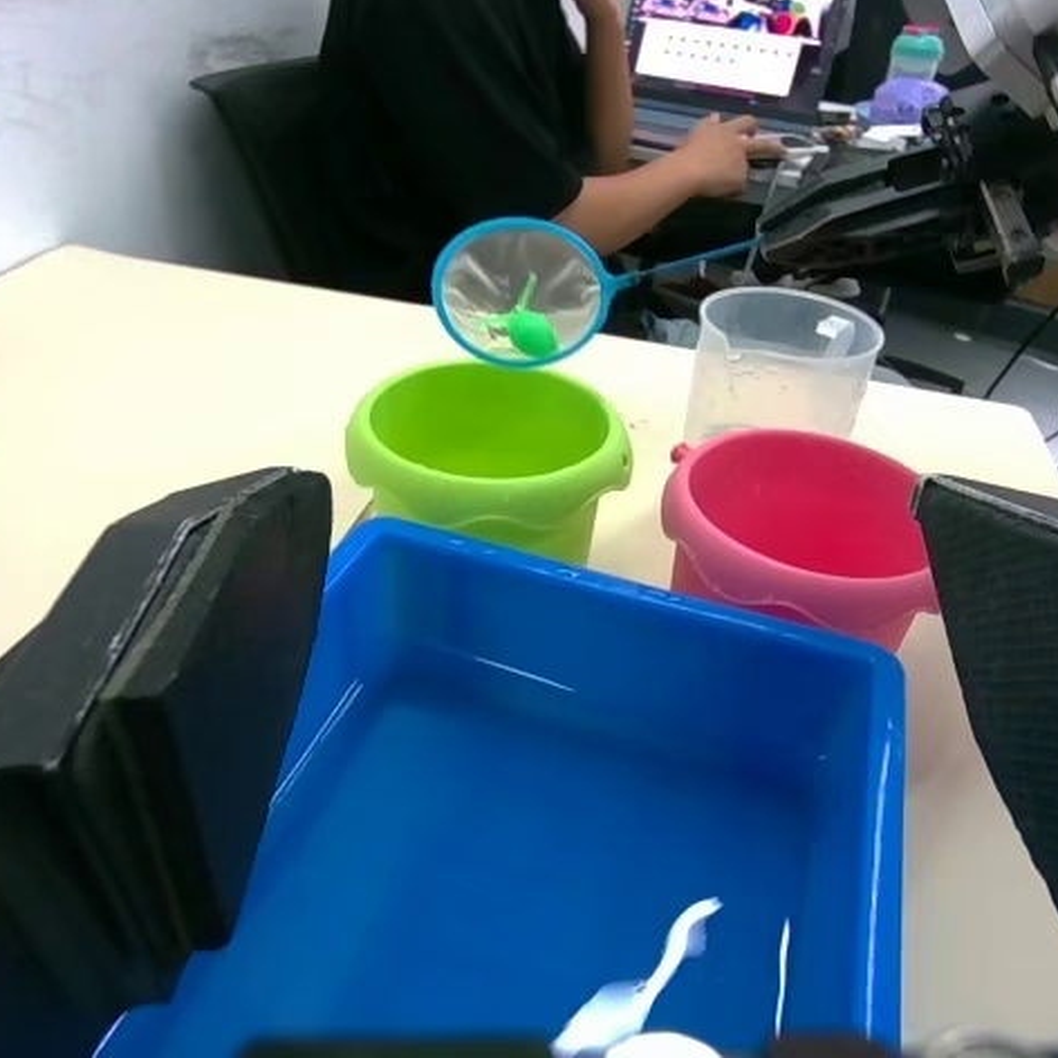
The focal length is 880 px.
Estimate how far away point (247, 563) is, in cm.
7.2
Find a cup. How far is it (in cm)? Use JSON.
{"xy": [781, 366], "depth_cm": 36.6}
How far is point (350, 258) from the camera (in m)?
0.908
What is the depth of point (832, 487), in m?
0.362
